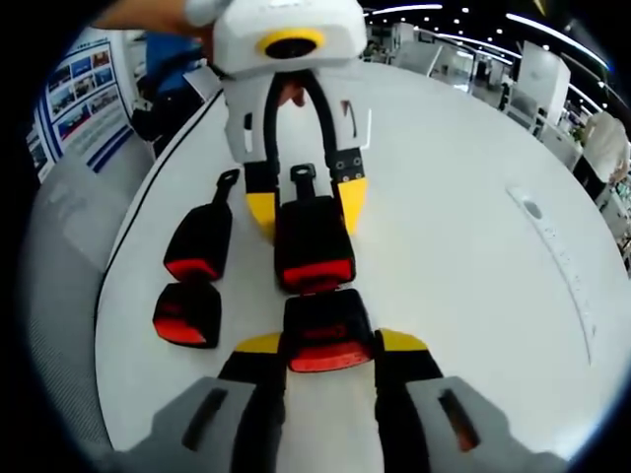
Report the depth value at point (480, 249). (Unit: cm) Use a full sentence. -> Point (480, 249) lies at roughly 15.5cm from the camera.
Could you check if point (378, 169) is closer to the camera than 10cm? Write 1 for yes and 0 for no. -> 0
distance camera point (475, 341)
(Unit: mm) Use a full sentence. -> Point (475, 341) lies at roughly 110mm from the camera.
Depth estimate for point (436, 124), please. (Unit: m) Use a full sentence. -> Point (436, 124) is at a depth of 0.320m.
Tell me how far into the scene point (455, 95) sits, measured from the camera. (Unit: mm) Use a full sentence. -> The range from the camera to point (455, 95) is 555mm.
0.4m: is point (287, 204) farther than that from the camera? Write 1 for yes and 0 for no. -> 0
